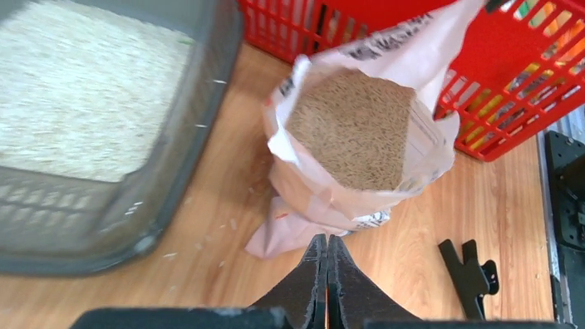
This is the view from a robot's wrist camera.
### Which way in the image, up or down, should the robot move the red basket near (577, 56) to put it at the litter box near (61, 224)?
down

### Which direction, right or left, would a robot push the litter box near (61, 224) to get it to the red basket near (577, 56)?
right

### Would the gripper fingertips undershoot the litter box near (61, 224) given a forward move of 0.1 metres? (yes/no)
no

